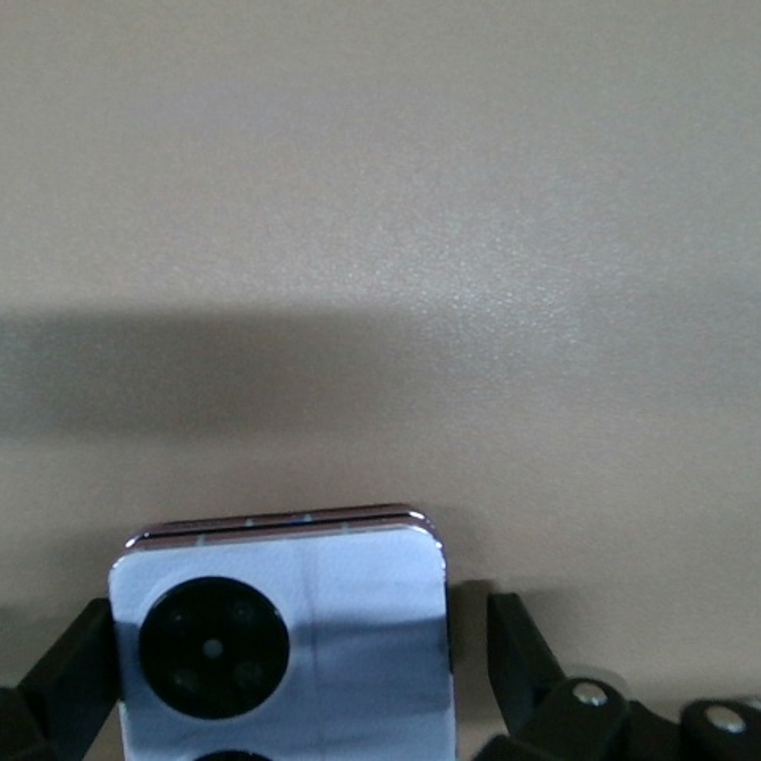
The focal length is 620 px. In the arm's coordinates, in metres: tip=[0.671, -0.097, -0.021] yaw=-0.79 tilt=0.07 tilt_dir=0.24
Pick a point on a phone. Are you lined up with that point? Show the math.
Phone: pixel (282, 638)
Going straight down, the gripper lands at: (307, 606)
Gap right in the image ~ -0.006 m
Gap up in the image ~ 0.006 m (as if seen from straight overhead; perspective puts the point's pixel below the landing spot)
Image right, in the arm's axes = (cos(yaw), sin(yaw)) = (cos(-0.79), sin(-0.79)) = (0.704, -0.710)
Image up, in the arm's axes = (-sin(yaw), cos(yaw)) = (0.710, 0.704)
Move = gap right * image right + gap up * image up = -0.006 * (0.704, -0.710) + 0.006 * (0.710, 0.704) = (0.000, 0.008) m
Goal = tip + move = (0.671, -0.097) + (0.000, 0.008) = (0.671, -0.089) m
Length of the move = sqrt(0.000**2 + 0.008**2) = 0.008 m
Lined up (within 0.02 m)? 0.008 < 0.02, so yes
